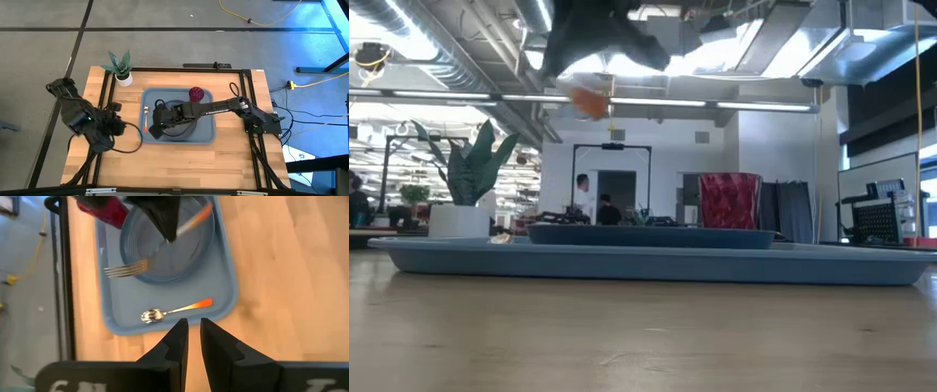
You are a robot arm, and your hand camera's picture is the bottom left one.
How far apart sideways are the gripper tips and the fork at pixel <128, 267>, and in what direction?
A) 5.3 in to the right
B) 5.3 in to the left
B
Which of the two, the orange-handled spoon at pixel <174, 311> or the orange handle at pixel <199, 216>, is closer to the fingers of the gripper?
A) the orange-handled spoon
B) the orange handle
A
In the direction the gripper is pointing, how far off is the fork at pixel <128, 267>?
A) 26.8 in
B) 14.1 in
B
